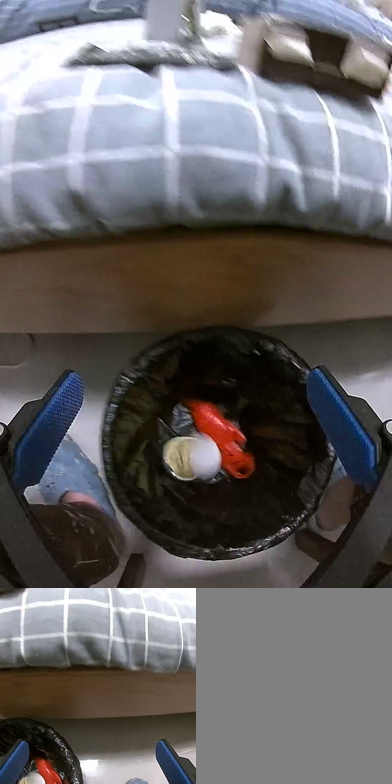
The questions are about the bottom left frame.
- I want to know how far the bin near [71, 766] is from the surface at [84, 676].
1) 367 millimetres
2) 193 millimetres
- 2
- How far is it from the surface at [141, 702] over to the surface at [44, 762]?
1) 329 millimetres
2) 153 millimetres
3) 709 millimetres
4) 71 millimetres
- 1
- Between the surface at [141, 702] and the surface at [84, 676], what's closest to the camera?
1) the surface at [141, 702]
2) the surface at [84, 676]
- 2
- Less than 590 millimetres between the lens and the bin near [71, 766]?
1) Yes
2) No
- 1
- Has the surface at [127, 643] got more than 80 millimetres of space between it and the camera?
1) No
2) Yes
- 2
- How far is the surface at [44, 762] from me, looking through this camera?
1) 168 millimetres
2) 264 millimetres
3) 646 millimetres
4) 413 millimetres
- 4
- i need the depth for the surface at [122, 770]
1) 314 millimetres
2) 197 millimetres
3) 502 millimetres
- 3
